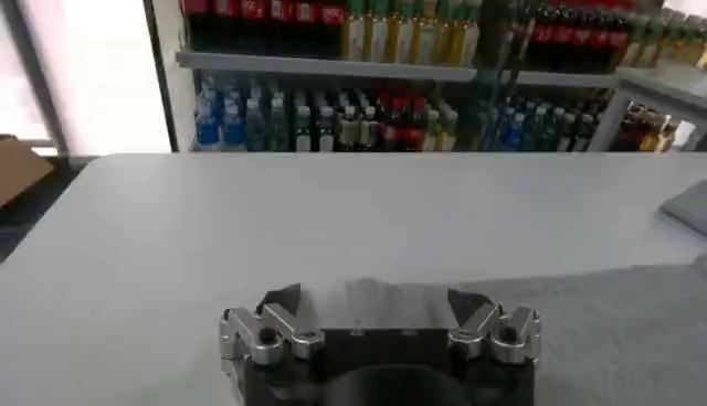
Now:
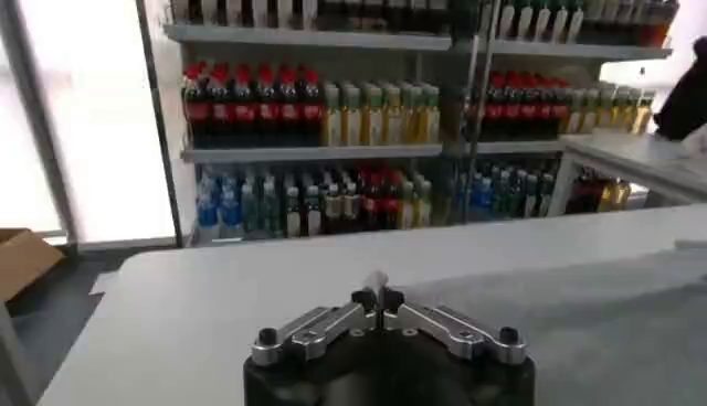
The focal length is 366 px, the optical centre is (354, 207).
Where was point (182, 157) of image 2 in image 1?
[178, 60]
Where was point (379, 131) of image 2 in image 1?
[407, 47]
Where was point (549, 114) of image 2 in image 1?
[605, 42]
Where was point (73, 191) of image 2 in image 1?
[60, 97]
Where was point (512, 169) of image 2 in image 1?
[548, 106]
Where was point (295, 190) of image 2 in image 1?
[306, 110]
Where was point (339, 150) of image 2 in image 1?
[360, 66]
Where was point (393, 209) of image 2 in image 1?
[415, 139]
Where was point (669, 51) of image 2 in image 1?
out of view
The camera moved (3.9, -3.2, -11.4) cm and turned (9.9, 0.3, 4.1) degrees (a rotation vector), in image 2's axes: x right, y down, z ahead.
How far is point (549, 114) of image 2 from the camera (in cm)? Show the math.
Same point in image 1: (605, 42)
Lens distortion: small
Corrected for the turn = (605, 42) rotated by (-9.9, -0.3, -4.1) degrees = (577, 98)
Shift in x = 577 − 549 = 28 px
Pixels from centre = 577 − 354 = 223 px
Depth = (focal length × move right − pixels from centre × move ahead) / shift = (366 × 3.9 − 223 × (-11.4)) / 28 = (1427.4 − (-2542.2)) / 28 = 3969.6 / 28 = 141.8 cm
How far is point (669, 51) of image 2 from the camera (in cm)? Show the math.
Same point in image 1: out of view, so can't triangulate
Depth ≈ 144.5 cm
